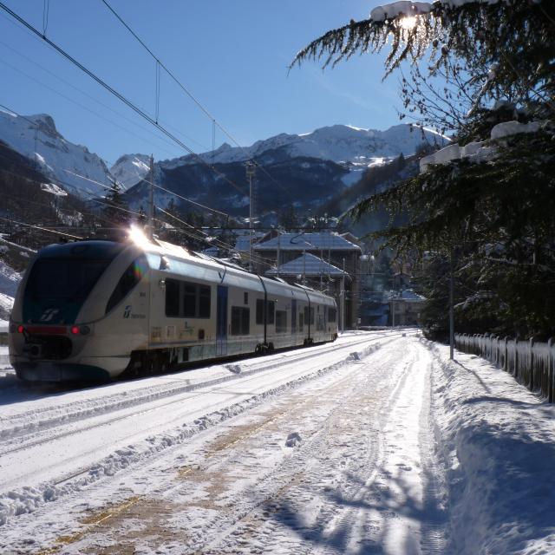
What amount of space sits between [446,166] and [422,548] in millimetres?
4517

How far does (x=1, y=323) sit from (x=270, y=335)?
47.6ft

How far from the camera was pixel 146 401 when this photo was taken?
11984 mm

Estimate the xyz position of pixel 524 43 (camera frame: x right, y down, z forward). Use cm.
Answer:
(302, -286, 795)

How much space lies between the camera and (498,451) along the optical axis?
649 cm

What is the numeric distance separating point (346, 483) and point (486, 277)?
7586 mm

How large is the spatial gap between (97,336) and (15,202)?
1411 inches

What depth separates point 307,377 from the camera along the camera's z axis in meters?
17.4

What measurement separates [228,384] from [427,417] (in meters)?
5.90

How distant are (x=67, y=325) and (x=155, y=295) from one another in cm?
288

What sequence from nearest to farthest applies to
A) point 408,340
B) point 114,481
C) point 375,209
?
point 114,481, point 375,209, point 408,340

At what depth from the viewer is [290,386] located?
15.3m

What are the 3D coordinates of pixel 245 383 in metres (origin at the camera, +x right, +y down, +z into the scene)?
(-0.76, 2.56, 15.66)

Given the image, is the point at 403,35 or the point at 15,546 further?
the point at 403,35

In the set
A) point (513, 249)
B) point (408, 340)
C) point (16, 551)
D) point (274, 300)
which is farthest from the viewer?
point (408, 340)

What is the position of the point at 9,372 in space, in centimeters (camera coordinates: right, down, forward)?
(-654, 231, 1584)

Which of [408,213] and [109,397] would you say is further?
[109,397]

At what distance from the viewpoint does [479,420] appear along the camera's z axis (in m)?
8.61

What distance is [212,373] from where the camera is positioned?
57.9 feet

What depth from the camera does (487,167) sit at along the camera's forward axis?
281 inches

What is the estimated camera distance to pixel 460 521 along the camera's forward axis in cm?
512

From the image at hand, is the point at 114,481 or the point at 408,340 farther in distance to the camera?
the point at 408,340

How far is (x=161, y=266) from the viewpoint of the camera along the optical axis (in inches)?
653
